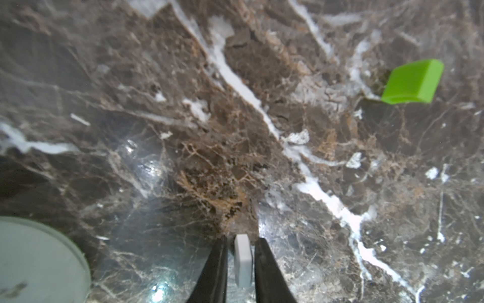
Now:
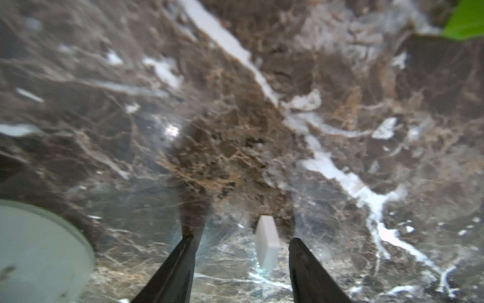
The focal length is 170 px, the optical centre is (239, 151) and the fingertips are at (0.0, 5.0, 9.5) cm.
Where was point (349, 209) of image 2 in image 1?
[334, 228]
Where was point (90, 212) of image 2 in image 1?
[99, 232]
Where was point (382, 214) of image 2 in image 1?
[360, 233]
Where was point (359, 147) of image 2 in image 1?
[338, 174]
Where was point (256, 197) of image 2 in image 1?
[258, 217]
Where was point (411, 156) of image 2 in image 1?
[375, 182]
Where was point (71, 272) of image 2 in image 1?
[71, 298]
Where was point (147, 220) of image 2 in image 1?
[156, 241]
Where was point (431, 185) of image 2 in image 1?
[392, 207]
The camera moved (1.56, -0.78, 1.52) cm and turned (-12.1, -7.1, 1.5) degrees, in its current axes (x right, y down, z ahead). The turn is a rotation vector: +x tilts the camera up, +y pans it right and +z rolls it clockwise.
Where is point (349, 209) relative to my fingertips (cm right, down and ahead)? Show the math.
In image 1: (334, 228)
Lens distortion: small
Corrected for the turn = (334, 228) rotated by (12.1, 7.1, -1.5) degrees = (357, 189)
Shift in y = 189 − 209 = -20 px
Pixels from centre = 189 − 151 = 38 px
Depth = (focal length × move down − pixels from centre × move ahead) / shift = (170 × (-0.78) − 38 × 1.52) / (-20) = (-132.6 − 57.76) / (-20) = -190.36 / (-20) = 9.5 cm
Right of the camera ≈ 6.2 cm
Down from the camera ≈ 3.1 cm
Offset = (right, down, depth) − fingertips = (6.2, 3.1, 9.5) − (0.0, 5.0, 9.5) = (6.2, -1.9, 0.0) cm
Would the fingertips close on that exact spot? no
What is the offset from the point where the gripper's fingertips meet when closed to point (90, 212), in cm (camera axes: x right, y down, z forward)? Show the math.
In image 1: (99, 232)
Lens distortion: small
Corrected for the turn = (99, 232) rotated by (12.1, 7.1, -1.5) degrees = (141, 190)
Shift in x = 141 − 90 = 51 px
Pixels from centre = 141 − 239 = -98 px
Depth = (focal length × move right − pixels from centre × move ahead) / shift = (170 × 1.56 − (-98) × 1.52) / 51 = (265.2 − (-148.96)) / 51 = 414.16 / 51 = 8.1 cm
Right of the camera ≈ -7.2 cm
Down from the camera ≈ 2.7 cm
Offset = (right, down, depth) − fingertips = (-7.2, 2.7, 8.1) − (0.0, 5.0, 9.5) = (-7.2, -2.3, -1.4) cm
Would the fingertips close on that exact spot? no
